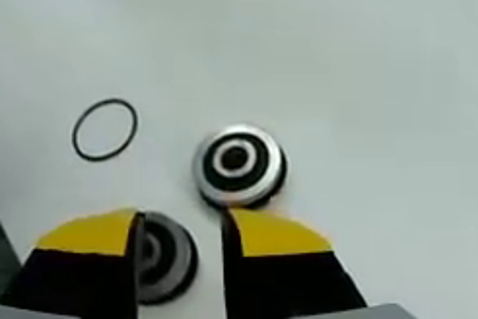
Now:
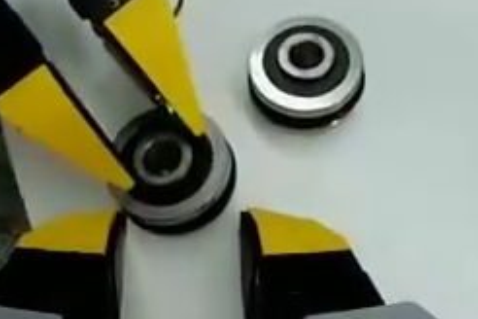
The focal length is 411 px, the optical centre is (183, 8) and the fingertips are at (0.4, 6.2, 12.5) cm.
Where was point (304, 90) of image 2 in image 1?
[236, 186]
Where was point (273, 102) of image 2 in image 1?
[215, 198]
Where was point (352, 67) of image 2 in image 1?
[273, 158]
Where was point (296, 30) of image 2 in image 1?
[225, 139]
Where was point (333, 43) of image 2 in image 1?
[255, 144]
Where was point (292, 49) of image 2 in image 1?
[223, 156]
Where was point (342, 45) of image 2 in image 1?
[263, 144]
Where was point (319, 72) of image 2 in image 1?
[247, 170]
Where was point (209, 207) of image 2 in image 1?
[178, 284]
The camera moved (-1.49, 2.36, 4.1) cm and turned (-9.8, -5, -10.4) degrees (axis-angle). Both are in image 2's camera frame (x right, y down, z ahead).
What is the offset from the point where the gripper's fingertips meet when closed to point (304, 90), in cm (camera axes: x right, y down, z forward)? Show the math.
In image 1: (236, 186)
Lens distortion: noticeable, but triangulation still works here
Without the rotation = (236, 186) rotated by (9.8, 5, 10.4) degrees = (243, 119)
Parallax in x = 243 − 304 = -61 px
Pixels from centre = 243 − 183 = 60 px
Depth = (focal length × move right − pixels from centre × move ahead) / parallax = (411 × (-1.49) − 60 × 4.1) / (-61) = (-612.39 − 246) / (-61) = -858.39 / (-61) = 14.1 cm
Right of the camera ≈ 4.3 cm
Down from the camera ≈ 2.9 cm
Offset = (right, down, depth) − fingertips = (4.3, 2.9, 14.1) − (0.4, 6.2, 12.5) = (3.9, -3.3, 1.6) cm
Between the fingers? no
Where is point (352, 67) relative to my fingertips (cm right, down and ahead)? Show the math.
In image 1: (273, 158)
Lens distortion: too large to triangulate
Estimated depth ≈ 13.4 cm
Right of the camera ≈ 5.9 cm
Down from the camera ≈ 2.0 cm
Offset = (right, down, depth) − fingertips = (5.9, 2.0, 13.4) − (0.4, 6.2, 12.5) = (5.5, -4.2, 0.9) cm
Between the fingers? no
